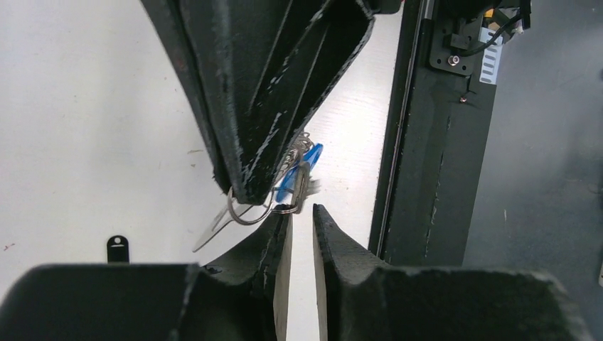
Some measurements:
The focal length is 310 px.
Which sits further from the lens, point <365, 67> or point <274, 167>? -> Point <365, 67>
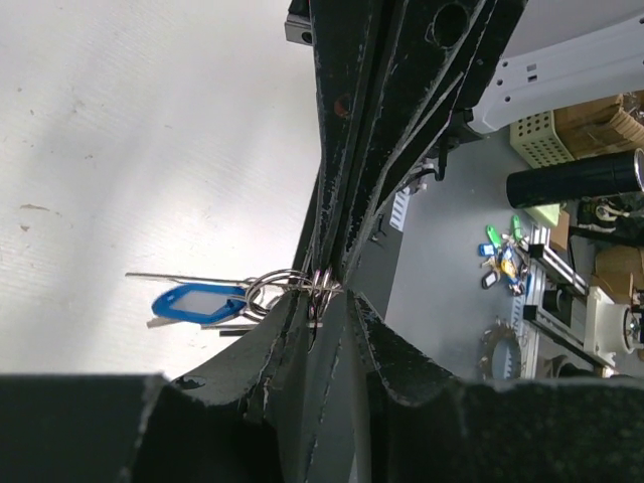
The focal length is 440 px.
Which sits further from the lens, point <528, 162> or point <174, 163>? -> Point <528, 162>
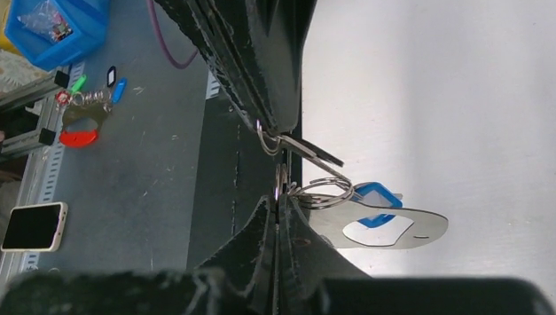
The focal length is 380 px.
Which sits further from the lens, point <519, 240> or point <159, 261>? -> Point <159, 261>
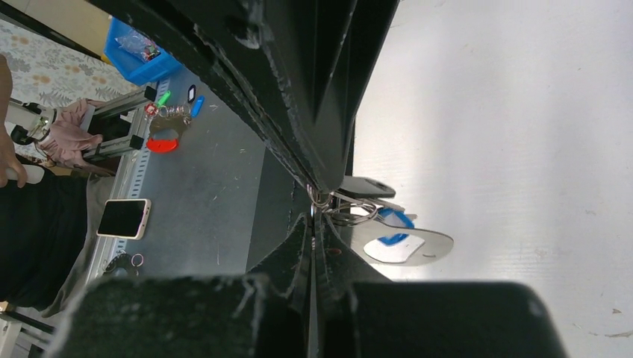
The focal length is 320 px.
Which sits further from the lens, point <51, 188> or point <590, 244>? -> Point <51, 188>
